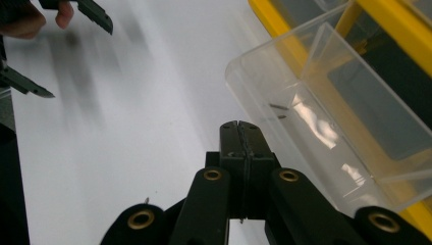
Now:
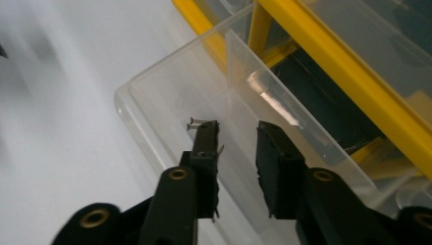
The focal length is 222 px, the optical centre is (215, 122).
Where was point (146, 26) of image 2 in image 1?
[223, 21]
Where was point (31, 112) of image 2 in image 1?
[120, 83]
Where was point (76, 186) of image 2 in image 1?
[153, 149]
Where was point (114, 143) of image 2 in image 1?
[188, 117]
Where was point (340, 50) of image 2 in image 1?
out of view
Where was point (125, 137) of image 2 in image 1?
[198, 113]
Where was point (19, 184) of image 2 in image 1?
[107, 140]
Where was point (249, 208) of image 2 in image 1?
hidden
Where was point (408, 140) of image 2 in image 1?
out of view
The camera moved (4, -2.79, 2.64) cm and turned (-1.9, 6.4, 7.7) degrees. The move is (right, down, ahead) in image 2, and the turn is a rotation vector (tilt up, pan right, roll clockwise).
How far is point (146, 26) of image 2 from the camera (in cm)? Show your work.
Same point in image 1: (223, 21)
Lens distortion: small
With the camera's turn undone = (223, 21) rotated by (1.9, -6.4, -7.7) degrees = (184, 13)
Parallax in x = 184 - 146 = 38 px
Pixels from centre = 184 - 215 = -31 px
Depth = (focal length * move right - pixels from centre * move ahead) / parallax = (222 * 4 - (-31) * 2.64) / 38 = (888 - (-81.84)) / 38 = 969.84 / 38 = 25.5 cm
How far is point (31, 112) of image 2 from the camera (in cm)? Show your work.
Same point in image 1: (120, 83)
Lens distortion: small
With the camera's turn undone = (120, 83) rotated by (1.9, -6.4, -7.7) degrees = (83, 89)
Parallax in x = 83 - 31 = 52 px
Pixels from centre = 83 - 215 = -132 px
Depth = (focal length * move right - pixels from centre * move ahead) / parallax = (222 * 4 - (-132) * 2.64) / 52 = (888 - (-348.48)) / 52 = 1236.48 / 52 = 23.8 cm
